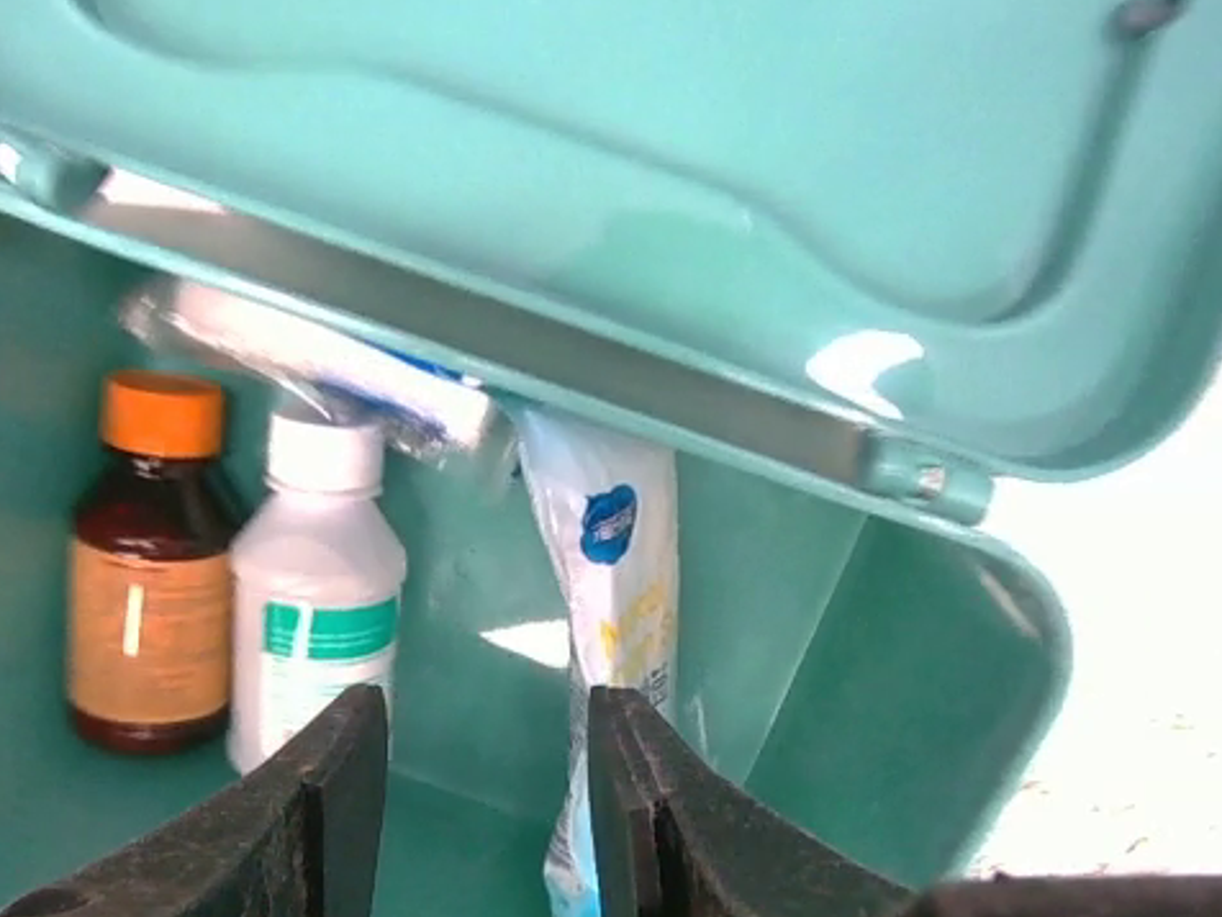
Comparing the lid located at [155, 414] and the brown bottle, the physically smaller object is the lid.
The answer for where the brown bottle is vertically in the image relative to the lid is down.
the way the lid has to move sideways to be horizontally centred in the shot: right.
